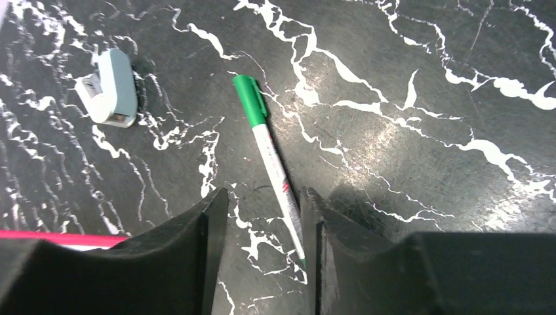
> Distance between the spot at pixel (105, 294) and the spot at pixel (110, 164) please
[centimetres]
About 26.9 cm.
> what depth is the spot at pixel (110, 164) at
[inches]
About 10.8 in.
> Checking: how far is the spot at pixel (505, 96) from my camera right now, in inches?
About 5.6 in.
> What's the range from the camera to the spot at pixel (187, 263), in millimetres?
About 74 mm.
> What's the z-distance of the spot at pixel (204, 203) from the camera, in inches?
About 4.3 in.
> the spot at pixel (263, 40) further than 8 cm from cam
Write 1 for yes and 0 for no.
1
